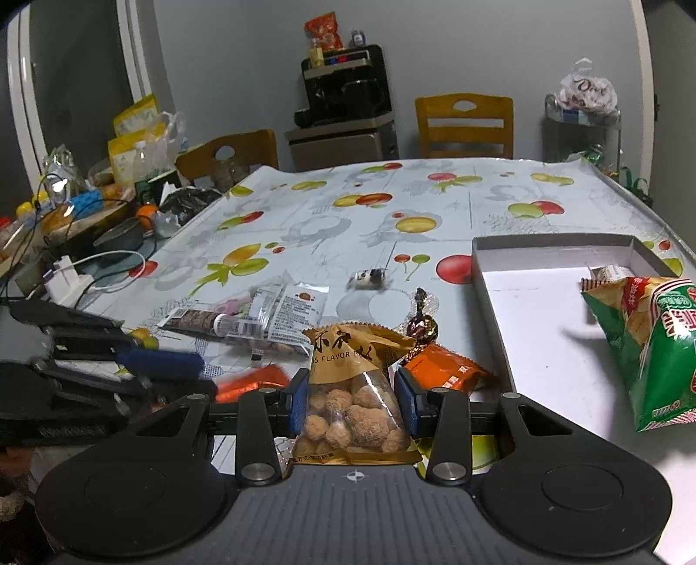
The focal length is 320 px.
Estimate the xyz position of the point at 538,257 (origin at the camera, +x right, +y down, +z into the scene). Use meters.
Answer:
(0.176, -0.040, 0.275)

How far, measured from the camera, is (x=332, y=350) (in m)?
0.126

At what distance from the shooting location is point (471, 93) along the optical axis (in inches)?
43.29

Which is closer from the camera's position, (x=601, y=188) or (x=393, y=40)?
(x=601, y=188)

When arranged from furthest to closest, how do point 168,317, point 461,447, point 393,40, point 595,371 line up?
point 393,40 > point 168,317 > point 595,371 > point 461,447

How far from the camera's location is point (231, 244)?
479 mm

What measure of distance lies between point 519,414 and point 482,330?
17.4 centimetres

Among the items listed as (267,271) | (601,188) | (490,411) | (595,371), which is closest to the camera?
(490,411)

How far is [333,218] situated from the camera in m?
0.484

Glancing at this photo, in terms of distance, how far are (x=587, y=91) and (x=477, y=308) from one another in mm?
1273

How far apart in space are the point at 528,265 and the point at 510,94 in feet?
4.355

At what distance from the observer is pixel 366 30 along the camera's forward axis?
113.8 centimetres

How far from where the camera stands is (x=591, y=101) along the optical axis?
2.713 ft

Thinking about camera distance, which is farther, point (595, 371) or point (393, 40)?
point (393, 40)

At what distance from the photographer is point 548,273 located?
271 mm

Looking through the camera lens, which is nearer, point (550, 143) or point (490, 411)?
point (490, 411)

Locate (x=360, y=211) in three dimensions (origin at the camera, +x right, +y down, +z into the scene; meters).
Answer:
(0.008, -0.134, 0.486)

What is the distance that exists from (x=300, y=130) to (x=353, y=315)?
3.941 feet

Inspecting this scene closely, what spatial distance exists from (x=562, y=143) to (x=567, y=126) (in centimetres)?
8.5

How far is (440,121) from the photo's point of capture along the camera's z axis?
4.140 ft

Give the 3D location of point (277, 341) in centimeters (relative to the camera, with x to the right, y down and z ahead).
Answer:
(-6.0, 3.3, 24.4)

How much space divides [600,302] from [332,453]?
0.200 metres

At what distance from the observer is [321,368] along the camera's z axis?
0.124 m
